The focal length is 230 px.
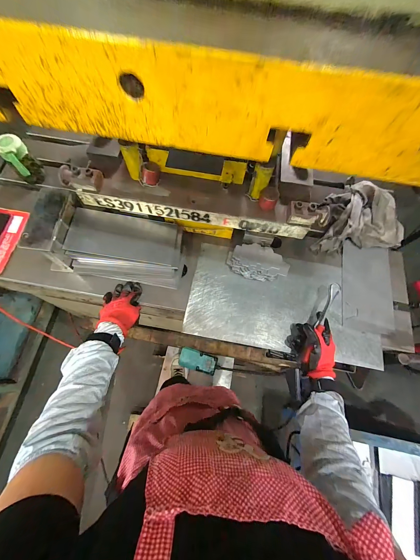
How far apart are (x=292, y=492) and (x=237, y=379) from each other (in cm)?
115.3

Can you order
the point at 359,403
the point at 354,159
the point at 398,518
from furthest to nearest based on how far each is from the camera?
1. the point at 359,403
2. the point at 398,518
3. the point at 354,159

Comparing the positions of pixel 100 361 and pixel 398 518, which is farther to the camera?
pixel 398 518

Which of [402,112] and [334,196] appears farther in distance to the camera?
[334,196]

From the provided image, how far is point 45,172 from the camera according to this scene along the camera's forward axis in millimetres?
751

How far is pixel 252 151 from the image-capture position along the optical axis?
0.811ft

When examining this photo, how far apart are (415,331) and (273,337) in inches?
36.11

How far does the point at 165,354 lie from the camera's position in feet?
4.484

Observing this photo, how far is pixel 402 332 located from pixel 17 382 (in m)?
1.813

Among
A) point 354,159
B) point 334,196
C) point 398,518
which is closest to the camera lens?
point 354,159

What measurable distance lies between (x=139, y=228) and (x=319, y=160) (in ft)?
1.627

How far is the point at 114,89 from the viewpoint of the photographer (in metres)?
0.215

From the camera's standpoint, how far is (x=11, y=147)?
0.624 meters

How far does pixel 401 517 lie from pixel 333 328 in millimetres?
1140

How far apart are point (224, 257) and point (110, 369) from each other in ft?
1.288

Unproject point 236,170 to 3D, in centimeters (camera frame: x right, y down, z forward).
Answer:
(6.5, -26.2, 56.0)

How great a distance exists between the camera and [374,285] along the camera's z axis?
0.654 metres

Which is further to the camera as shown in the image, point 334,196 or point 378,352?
point 334,196

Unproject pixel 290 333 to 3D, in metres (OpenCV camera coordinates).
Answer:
(0.205, 0.136, 0.595)

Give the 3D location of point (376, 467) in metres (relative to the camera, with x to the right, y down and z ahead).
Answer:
(0.759, 0.859, 1.068)

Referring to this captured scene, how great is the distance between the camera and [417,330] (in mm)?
1053

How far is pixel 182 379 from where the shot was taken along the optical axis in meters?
1.268

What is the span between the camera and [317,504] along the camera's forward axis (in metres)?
0.217
